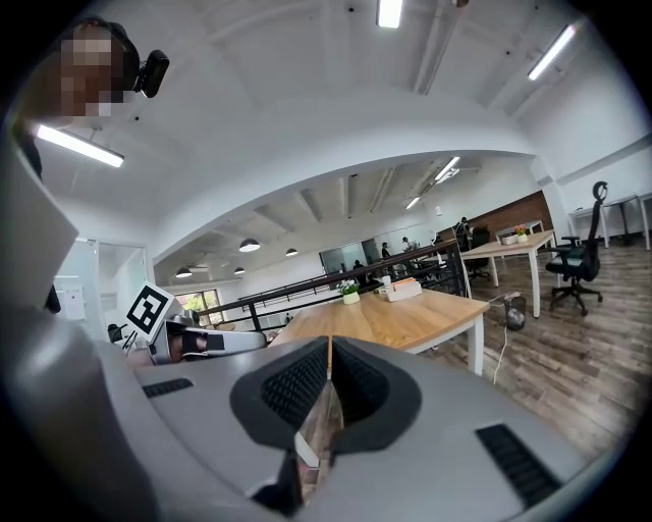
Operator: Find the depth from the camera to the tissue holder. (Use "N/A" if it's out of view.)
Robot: 0.92 metres.
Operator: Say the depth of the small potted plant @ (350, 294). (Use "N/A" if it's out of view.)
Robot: 1.22 metres.
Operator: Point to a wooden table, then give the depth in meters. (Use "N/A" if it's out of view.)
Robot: (406, 318), 0.64 metres
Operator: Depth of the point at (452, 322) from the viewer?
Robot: 0.45 metres.
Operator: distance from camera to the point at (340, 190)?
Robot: 5.33 metres.
